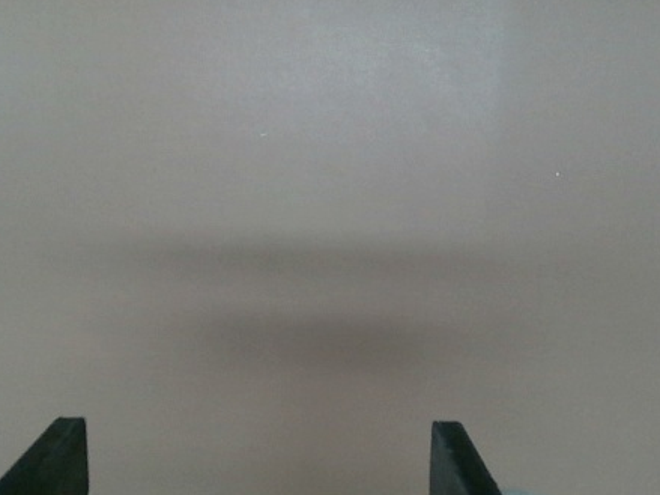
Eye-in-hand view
pixel (429, 172) depth estimate = 0.547 m.
distance camera to pixel (199, 226) = 0.561 m.
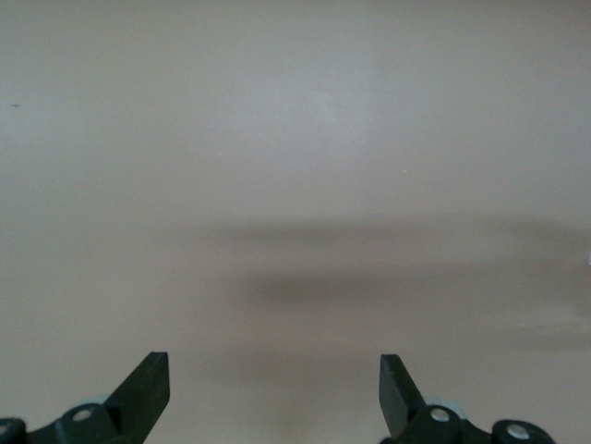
pixel (466, 182) depth estimate = 0.523 m.
distance camera to pixel (347, 403) = 0.602 m.
